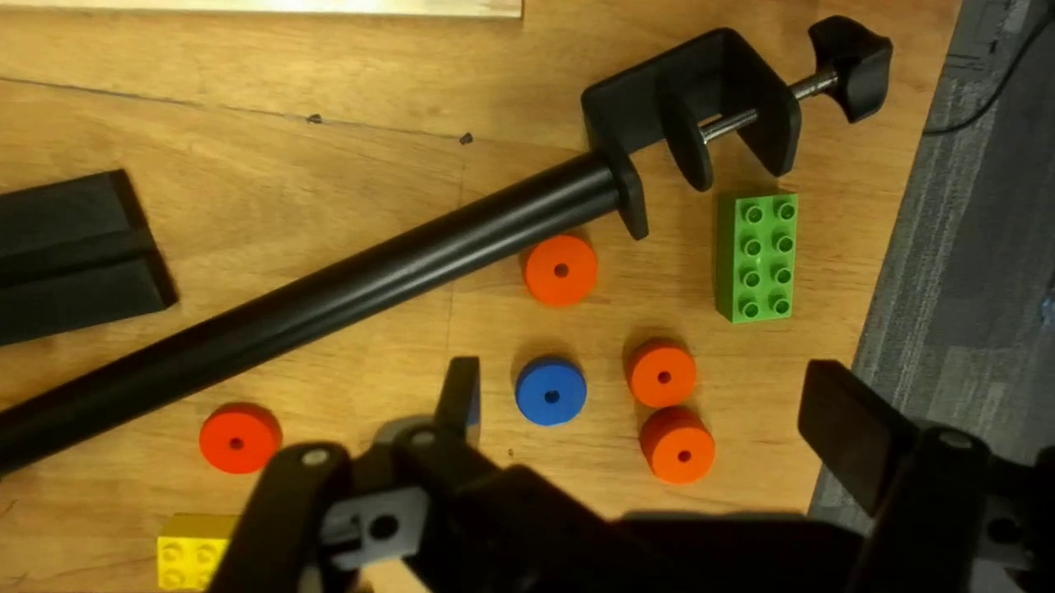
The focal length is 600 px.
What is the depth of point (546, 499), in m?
0.090
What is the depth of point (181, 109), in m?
0.260
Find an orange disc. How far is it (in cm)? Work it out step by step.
Pixel: (655, 371)
Edges: (629, 377), (696, 368)
Span in pixels = sqrt((696 - 629)^2 + (377 - 368)^2) = 68 px
Physical span ≈ 3.6 cm
Distance = focal length * physical span / span in pixels = 600 * 3.6 / 68 = 31.8 cm
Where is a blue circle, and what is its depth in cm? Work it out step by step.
Pixel: (550, 385)
Edges: (515, 391), (587, 391)
Span in pixels = 587 - 515 = 72 px
Physical span ≈ 3.8 cm
Distance = focal length * physical span / span in pixels = 600 * 3.8 / 72 = 31.7 cm
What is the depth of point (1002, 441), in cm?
144.1
